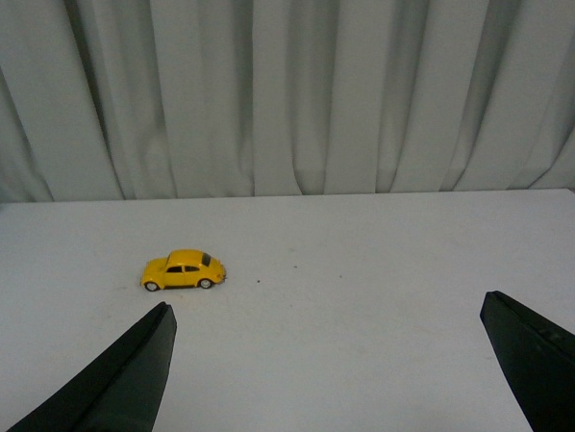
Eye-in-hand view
<question>please estimate depth for the spot at (412, 298)
Answer in inches. Reply in plain English.</question>
<answer>Somewhere near 19.0 inches.</answer>
<question>Does the spot at (544, 118) sit beyond the 30 inches mark from the camera?</question>
<answer>no</answer>
<question>How far away does the spot at (277, 369) sit from the point where this was shot? Answer in inches. Reply in plain English.</question>
<answer>The spot at (277, 369) sits about 15.3 inches away.</answer>
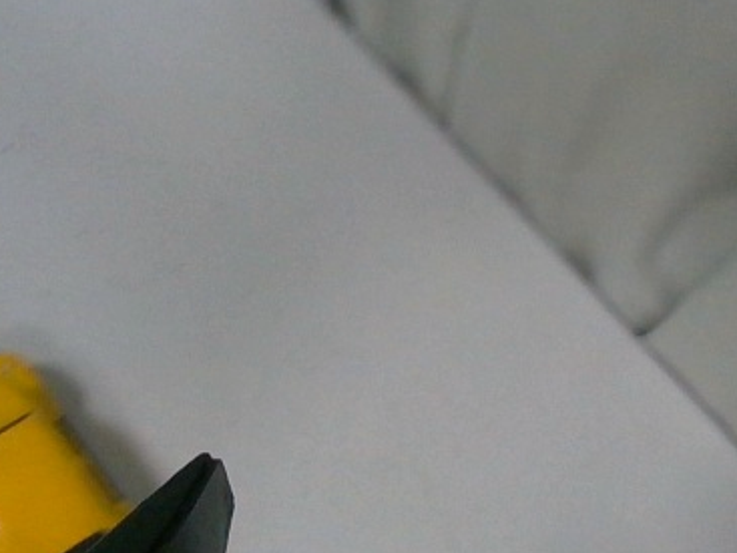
<question>please estimate depth for the spot at (731, 455)
Answer in inches. Reply in plain English.</question>
<answer>Somewhere near 13.4 inches.</answer>
<question>Does the spot at (727, 437) sit beyond the 33 inches mark from the camera?</question>
<answer>no</answer>
<question>How far away does the spot at (217, 326) sit from the point where this was shot? Answer in inches. Reply in plain English.</question>
<answer>The spot at (217, 326) sits about 13.0 inches away.</answer>
